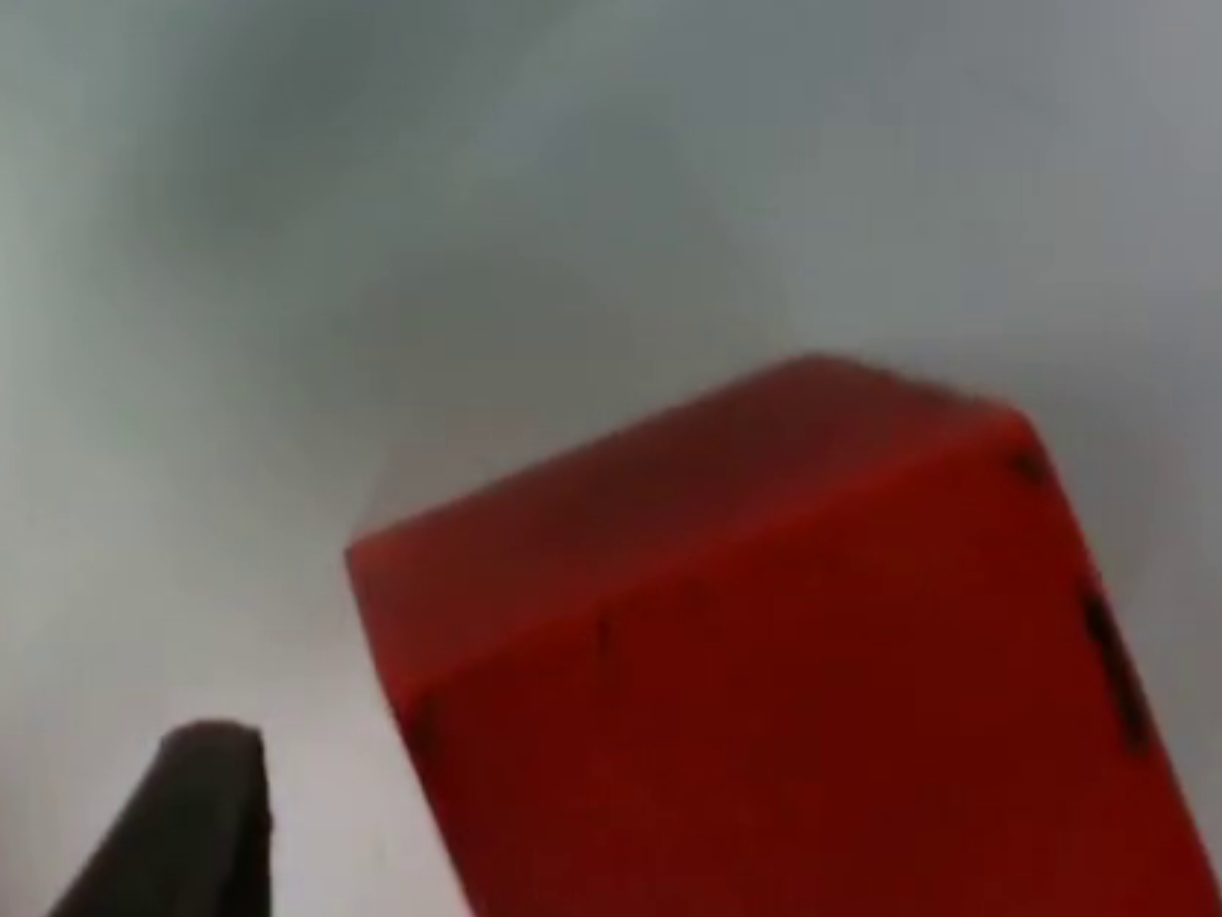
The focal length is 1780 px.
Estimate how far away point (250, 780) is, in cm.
10.7
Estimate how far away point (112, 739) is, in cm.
17.4
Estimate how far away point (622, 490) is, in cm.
15.2
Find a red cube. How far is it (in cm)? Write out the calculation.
Pixel: (792, 725)
Opposite edges: (470, 905), (1123, 650)
Span in the image = √((1123 − 470)² + (905 − 650)²) = 701 px
Actual span ≈ 5.0 cm
Distance from the camera = focal length × actual span ÷ span in the image = 1780 × 5.0 ÷ 701 = 12.7 cm
